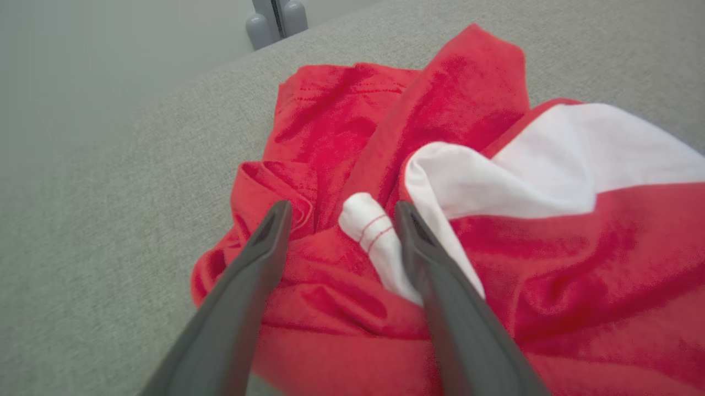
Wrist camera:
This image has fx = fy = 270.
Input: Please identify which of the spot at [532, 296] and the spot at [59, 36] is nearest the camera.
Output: spot at [532, 296]
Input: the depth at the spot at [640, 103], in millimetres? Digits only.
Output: 157
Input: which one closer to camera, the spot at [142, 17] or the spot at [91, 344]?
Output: spot at [91, 344]
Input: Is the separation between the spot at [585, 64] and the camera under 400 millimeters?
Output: Yes.
